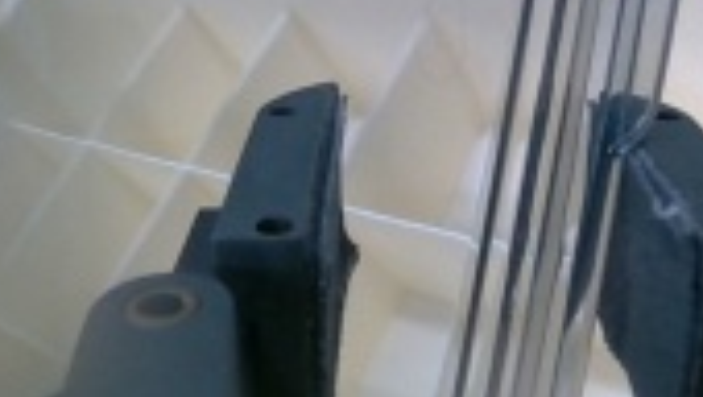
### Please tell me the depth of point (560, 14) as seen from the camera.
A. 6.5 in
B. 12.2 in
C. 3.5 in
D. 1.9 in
C

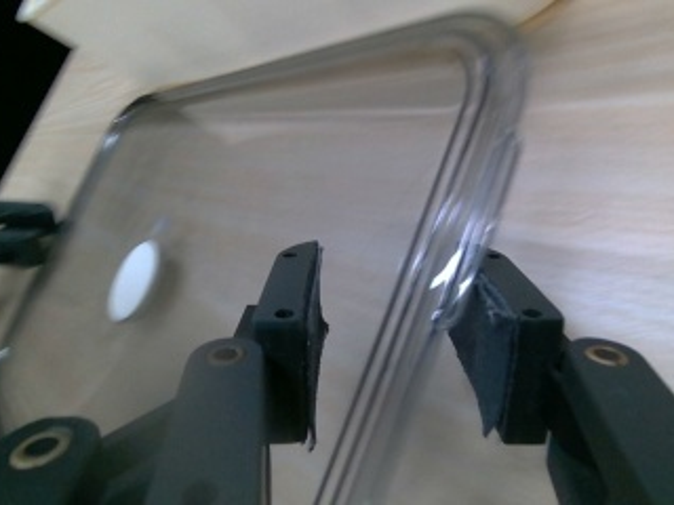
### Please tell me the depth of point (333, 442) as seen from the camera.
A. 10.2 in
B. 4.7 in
B

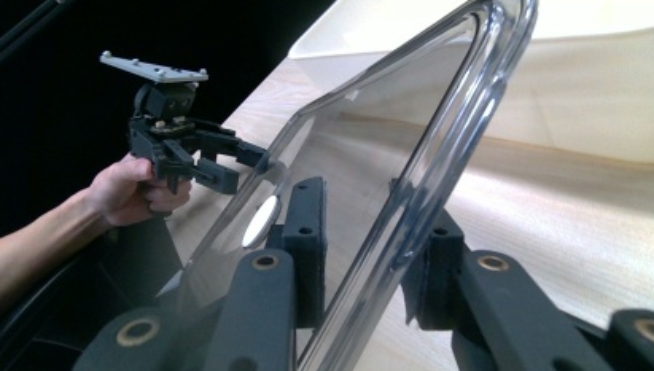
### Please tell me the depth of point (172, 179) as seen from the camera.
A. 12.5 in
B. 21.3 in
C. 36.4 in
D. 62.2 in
A

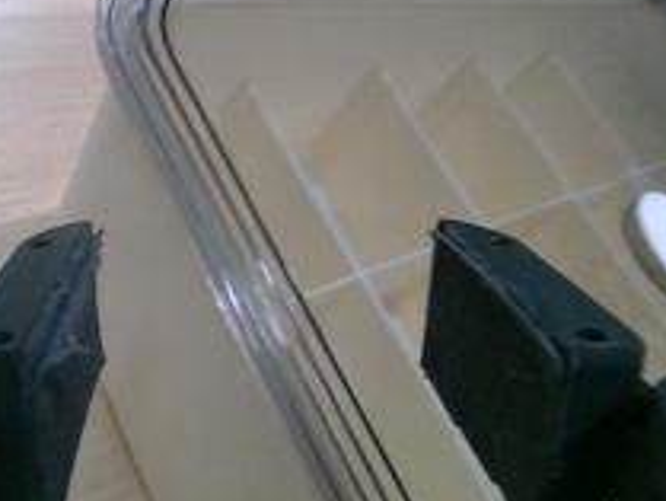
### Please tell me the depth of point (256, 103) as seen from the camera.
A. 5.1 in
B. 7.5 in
B

